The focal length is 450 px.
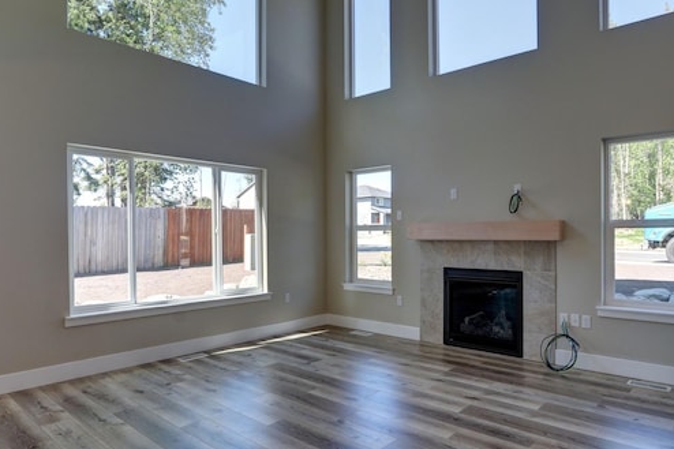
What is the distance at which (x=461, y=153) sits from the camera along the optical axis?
5.10 meters

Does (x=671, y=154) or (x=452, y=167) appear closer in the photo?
(x=671, y=154)

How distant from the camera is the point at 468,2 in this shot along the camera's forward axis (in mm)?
5175

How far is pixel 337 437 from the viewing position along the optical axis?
2.81m

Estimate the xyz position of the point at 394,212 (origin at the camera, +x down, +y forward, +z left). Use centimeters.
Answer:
(-15, 571, -74)

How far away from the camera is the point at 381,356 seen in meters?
4.66

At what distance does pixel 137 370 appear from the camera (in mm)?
4315

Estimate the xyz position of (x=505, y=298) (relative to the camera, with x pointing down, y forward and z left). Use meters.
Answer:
(0.79, 4.78, -1.81)

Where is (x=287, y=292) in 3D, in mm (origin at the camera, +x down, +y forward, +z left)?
(899, 5942, 644)

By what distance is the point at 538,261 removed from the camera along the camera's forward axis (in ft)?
14.7

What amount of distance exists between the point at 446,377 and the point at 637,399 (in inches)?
57.8

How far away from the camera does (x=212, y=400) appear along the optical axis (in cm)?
347

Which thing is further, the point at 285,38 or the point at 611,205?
the point at 285,38

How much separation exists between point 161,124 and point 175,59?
0.75 metres

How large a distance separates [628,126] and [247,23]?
436cm

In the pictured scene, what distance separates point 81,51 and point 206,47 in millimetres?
1383

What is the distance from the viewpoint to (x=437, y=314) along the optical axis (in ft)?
17.3

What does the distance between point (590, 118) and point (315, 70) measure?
142 inches

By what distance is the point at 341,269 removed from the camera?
20.5 feet

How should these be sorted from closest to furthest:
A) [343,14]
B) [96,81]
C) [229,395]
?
[229,395], [96,81], [343,14]

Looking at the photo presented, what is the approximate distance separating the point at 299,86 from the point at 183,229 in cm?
250

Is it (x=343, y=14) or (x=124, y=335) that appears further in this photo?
(x=343, y=14)

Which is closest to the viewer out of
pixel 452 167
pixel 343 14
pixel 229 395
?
pixel 229 395
